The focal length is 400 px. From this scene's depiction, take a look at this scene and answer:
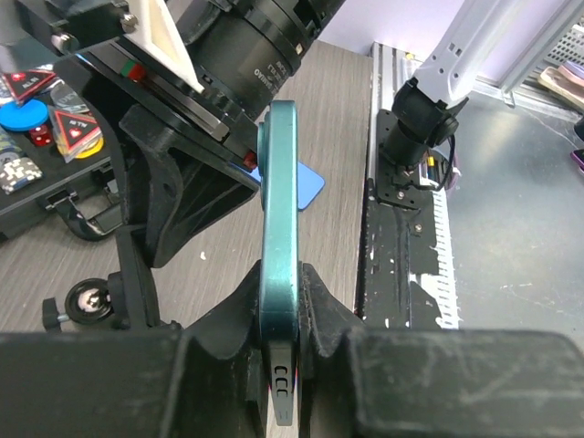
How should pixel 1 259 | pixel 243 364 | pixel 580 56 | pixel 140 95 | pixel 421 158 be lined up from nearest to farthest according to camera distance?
pixel 243 364, pixel 140 95, pixel 1 259, pixel 421 158, pixel 580 56

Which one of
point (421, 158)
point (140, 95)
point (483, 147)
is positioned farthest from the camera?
point (483, 147)

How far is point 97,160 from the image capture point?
0.440 meters

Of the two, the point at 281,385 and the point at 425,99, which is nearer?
the point at 281,385

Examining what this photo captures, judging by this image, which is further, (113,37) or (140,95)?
(140,95)

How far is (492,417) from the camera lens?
0.099 ft

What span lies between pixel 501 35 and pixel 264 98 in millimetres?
370

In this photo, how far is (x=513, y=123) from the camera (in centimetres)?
77.6

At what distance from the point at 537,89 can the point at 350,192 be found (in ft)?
1.943

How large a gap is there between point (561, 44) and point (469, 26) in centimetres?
63.6

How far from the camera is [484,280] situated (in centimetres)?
54.9

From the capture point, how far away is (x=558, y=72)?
2.847 ft

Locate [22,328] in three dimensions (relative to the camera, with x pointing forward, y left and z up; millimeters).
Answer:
(378, 262, -107)

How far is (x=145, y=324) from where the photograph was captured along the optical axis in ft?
0.659

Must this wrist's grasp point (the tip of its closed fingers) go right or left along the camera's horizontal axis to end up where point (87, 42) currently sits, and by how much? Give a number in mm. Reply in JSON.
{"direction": "left", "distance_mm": 52}

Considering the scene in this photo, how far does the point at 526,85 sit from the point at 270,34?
2.941 feet

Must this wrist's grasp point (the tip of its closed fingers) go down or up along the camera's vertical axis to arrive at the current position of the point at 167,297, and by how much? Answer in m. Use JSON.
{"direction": "down", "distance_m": 0.067}

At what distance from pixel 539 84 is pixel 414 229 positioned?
58.4 centimetres

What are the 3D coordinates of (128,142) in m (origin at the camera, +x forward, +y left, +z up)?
(0.190, 0.079, 0.037)

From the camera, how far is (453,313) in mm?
507

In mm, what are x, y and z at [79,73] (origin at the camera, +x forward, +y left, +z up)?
(155, 85, 58)

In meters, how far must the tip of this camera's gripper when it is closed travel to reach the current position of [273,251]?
0.067

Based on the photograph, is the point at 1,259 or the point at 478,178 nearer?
the point at 1,259

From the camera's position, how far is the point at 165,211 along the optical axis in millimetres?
195

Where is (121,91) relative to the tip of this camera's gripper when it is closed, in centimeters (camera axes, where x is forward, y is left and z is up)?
(1.8, 6.8, 7.3)

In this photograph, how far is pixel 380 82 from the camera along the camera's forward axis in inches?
29.25

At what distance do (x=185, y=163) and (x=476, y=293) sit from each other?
1.585 ft
